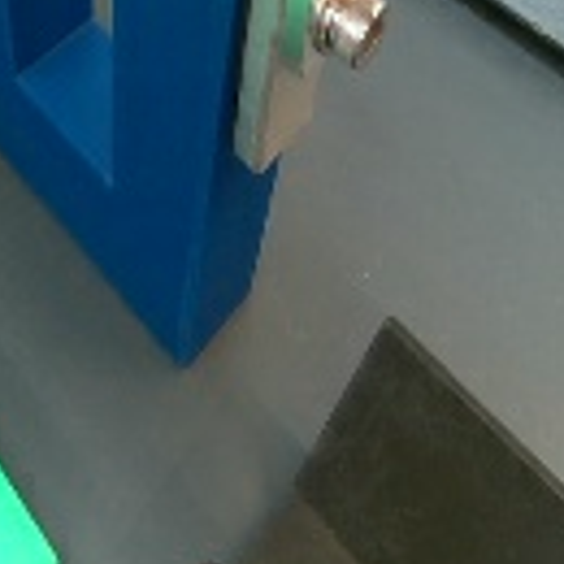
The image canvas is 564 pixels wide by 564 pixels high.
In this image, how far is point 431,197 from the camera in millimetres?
238

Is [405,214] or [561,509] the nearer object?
[561,509]

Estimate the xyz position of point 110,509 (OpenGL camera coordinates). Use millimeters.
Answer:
(-43, -43, -170)

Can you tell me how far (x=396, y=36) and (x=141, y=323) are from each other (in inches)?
5.54

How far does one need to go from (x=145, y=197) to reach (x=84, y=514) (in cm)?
6.3

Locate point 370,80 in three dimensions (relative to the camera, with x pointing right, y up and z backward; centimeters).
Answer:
(3.2, 5.6, -25.8)

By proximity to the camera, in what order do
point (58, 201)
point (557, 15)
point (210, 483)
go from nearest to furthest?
1. point (210, 483)
2. point (58, 201)
3. point (557, 15)

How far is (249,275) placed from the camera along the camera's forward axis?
0.204 m

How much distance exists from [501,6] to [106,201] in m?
0.174

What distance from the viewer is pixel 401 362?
165 millimetres

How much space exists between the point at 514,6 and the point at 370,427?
0.166m

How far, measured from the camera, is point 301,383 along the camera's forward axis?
197mm

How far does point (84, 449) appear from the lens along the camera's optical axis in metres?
0.175

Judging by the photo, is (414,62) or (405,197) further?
(414,62)

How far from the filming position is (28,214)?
0.202 m

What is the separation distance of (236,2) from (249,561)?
0.098 m

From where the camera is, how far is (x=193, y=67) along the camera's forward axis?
14.1 centimetres

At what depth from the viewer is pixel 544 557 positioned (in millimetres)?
158

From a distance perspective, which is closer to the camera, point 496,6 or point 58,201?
point 58,201

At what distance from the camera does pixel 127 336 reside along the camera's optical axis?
192 millimetres

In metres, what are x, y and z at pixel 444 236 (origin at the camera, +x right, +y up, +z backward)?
(0.051, 0.012, -0.231)

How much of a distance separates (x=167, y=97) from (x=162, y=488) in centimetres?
7.5

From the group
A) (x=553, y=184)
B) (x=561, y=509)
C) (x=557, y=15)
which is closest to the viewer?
(x=561, y=509)
